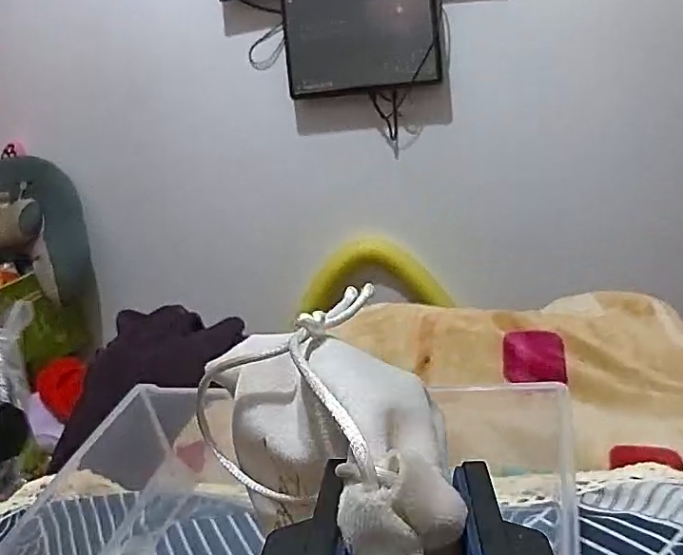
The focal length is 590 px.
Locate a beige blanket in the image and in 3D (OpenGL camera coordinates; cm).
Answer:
[605,364], at (34.8, -11.1, -71.9)

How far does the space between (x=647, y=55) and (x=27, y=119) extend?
1892mm

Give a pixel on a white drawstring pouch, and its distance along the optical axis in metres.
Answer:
(341, 430), 0.111 metres

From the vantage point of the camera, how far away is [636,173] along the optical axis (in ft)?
4.659

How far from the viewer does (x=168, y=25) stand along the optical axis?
156.4 centimetres

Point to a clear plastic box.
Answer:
[131, 507]

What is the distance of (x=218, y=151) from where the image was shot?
165.1 cm

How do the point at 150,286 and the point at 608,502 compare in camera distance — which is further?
the point at 150,286

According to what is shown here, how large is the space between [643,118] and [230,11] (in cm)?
115.4

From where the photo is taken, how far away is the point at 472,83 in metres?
1.451

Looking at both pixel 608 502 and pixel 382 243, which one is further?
pixel 382 243

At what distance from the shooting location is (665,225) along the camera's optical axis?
1.442 meters

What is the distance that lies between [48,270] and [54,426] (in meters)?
0.708

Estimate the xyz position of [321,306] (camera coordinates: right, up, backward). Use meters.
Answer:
(-0.059, -0.083, -1.699)

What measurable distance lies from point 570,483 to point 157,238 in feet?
5.611

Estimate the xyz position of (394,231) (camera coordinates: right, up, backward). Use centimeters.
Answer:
(14.3, 12.7, -161.6)

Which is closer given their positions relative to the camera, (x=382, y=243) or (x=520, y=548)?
(x=520, y=548)

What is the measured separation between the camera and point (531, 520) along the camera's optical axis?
11.01 inches

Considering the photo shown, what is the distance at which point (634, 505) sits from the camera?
0.263 meters

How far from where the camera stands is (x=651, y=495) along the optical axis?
0.263m
